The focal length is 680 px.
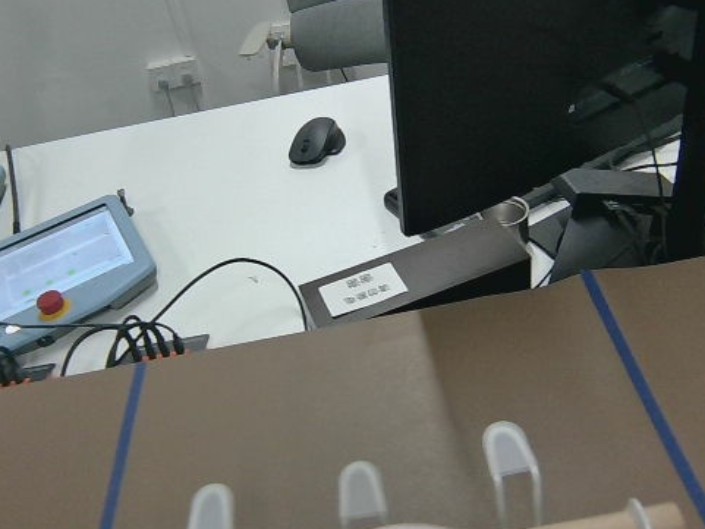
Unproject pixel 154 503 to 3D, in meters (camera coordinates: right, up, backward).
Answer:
(-0.144, -0.173, -0.495)

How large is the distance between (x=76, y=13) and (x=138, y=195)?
1.553 metres

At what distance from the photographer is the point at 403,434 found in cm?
50.5

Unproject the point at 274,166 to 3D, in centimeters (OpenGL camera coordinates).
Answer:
(-11.7, 14.8, -101.8)

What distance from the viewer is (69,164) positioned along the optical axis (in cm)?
113.0

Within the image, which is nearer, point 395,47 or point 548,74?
point 395,47

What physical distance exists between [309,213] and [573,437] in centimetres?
51.9

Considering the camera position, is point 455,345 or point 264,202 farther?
point 264,202

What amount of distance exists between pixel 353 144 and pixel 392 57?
52.3 centimetres

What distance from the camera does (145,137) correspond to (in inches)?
45.59

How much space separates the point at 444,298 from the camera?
671 millimetres

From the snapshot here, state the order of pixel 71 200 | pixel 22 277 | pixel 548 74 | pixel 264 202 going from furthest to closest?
1. pixel 71 200
2. pixel 264 202
3. pixel 22 277
4. pixel 548 74

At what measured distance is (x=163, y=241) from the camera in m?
0.922

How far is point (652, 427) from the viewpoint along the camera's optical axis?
47.6 centimetres

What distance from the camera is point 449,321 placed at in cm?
58.2

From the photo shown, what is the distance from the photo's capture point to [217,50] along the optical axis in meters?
2.379

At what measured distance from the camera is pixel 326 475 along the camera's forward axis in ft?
1.604

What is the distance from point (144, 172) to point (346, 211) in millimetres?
372

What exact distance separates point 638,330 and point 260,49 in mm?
1405

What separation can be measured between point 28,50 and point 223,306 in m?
1.964

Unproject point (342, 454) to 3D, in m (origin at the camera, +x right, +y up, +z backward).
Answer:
(-0.008, -0.140, -0.500)

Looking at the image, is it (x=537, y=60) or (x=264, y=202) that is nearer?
(x=537, y=60)

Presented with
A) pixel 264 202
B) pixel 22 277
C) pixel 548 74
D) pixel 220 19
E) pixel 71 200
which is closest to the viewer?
pixel 548 74
